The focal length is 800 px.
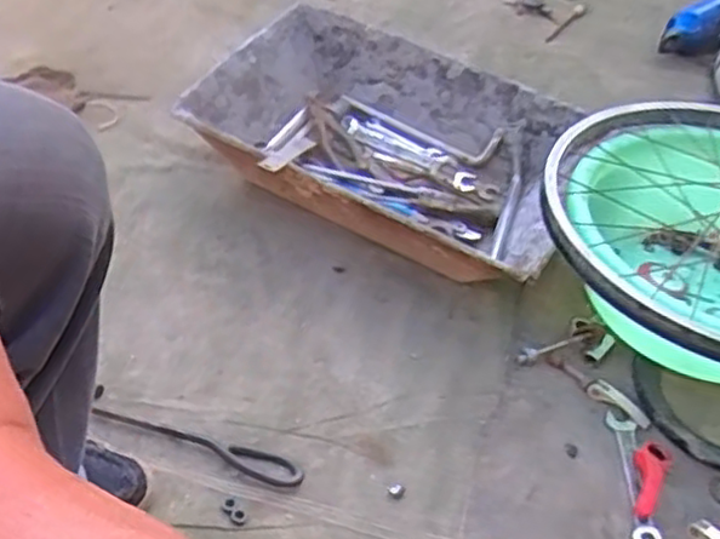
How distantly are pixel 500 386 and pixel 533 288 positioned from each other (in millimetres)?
145

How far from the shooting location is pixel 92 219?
1.356 ft

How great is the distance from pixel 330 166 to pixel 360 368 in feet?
1.087

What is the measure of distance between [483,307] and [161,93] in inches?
22.17

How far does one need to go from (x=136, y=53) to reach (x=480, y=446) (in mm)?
799

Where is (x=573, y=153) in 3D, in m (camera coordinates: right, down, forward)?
(0.249, -0.134, 0.979)

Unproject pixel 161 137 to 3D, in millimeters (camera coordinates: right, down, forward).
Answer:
(-277, -183, 1111)

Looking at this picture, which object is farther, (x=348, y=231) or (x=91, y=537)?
(x=348, y=231)

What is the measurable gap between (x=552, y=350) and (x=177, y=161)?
1.792 feet

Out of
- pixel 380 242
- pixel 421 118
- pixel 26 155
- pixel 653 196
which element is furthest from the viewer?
pixel 421 118

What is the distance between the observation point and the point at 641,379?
0.887 m

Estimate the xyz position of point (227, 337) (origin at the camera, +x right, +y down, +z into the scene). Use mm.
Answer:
(-151, 77, 898)

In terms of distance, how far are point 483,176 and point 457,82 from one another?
12.7 cm

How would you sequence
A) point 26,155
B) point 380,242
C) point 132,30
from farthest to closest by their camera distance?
point 132,30, point 380,242, point 26,155

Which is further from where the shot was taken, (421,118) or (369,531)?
(421,118)

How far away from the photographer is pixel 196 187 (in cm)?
104.7

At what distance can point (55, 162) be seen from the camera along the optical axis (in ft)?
1.275

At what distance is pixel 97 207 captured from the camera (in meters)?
0.420

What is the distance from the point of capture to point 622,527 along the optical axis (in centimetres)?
77.6

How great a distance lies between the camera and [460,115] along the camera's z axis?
1.108m

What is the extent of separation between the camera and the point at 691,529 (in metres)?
0.737

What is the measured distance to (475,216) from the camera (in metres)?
1.029

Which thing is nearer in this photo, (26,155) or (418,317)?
(26,155)
